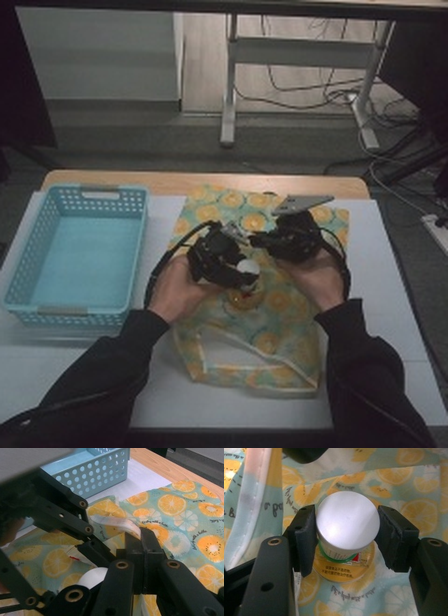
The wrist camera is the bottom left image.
[request] Need depth of the cloth bag at pixel <201, 532> from the camera. [inches]
[reply] around 9.6 inches
[request] Need depth of the point at <10, 548> from the camera. [inches]
[reply] around 10.5 inches
[request] Need depth of the point at <208, 500> from the camera. [inches]
[reply] around 11.2 inches
